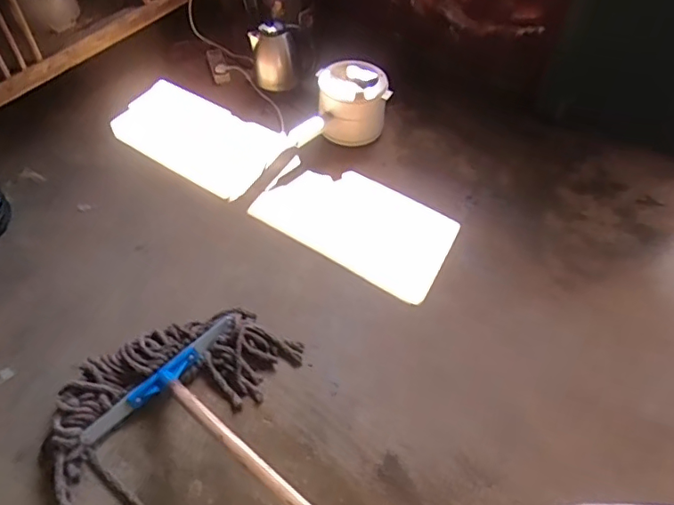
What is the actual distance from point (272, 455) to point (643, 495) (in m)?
0.740

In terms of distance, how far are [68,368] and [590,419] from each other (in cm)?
116.1

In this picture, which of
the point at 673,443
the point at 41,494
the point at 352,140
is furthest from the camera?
the point at 352,140

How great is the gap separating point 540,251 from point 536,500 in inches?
25.44

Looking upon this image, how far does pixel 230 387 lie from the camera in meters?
1.153

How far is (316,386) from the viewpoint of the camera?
1172 millimetres

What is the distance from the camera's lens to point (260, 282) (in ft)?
4.429

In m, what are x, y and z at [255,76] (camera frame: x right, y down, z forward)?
(-0.296, -0.635, 1.914)

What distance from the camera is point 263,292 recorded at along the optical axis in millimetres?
1331

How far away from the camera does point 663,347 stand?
1.249m

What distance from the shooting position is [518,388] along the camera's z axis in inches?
47.26

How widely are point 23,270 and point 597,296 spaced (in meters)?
1.461

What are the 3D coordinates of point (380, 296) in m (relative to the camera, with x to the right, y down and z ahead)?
(0.108, 0.109, 1.322)

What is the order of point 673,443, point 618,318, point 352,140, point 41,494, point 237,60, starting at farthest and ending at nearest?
point 237,60, point 352,140, point 618,318, point 673,443, point 41,494

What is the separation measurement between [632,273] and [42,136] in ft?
5.662

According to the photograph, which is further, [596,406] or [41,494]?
[596,406]

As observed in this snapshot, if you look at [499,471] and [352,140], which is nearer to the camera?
[499,471]

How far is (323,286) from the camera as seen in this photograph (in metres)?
1.315

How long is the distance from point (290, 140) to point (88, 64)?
746mm

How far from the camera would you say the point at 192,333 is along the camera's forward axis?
1.202 m

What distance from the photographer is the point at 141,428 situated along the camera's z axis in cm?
109.9

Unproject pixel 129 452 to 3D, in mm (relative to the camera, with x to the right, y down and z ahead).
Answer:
(-418, 402, 1069)

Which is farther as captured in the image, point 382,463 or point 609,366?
point 609,366
